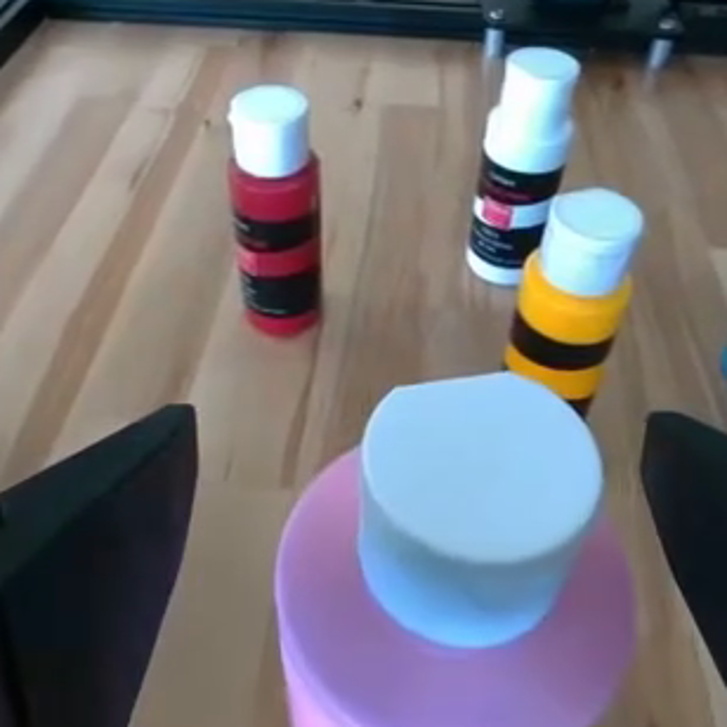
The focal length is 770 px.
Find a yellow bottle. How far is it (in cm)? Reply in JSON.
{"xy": [577, 284], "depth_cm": 22.5}
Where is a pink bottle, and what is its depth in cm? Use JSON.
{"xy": [452, 555], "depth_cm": 8.2}
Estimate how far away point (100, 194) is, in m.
0.388
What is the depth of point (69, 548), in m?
0.068
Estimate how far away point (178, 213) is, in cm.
37.7
